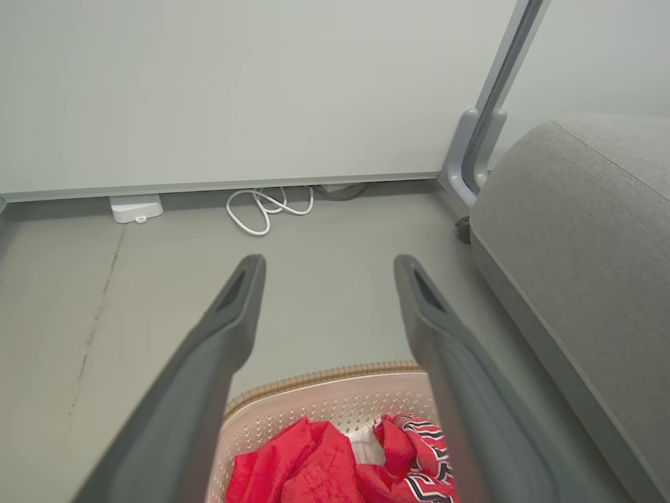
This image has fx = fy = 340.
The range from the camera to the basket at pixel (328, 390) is 37.3 centimeters.
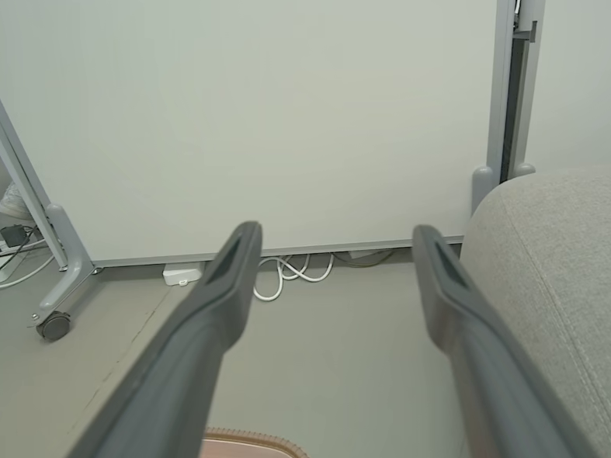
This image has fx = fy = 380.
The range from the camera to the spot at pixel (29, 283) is 109.5 centimeters.
